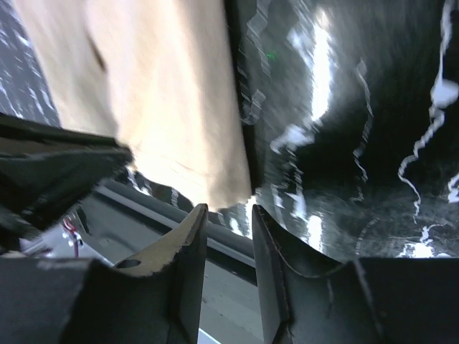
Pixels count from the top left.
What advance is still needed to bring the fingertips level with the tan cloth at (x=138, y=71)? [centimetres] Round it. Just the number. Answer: 7
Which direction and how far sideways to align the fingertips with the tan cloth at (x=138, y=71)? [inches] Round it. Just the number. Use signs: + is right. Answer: -2
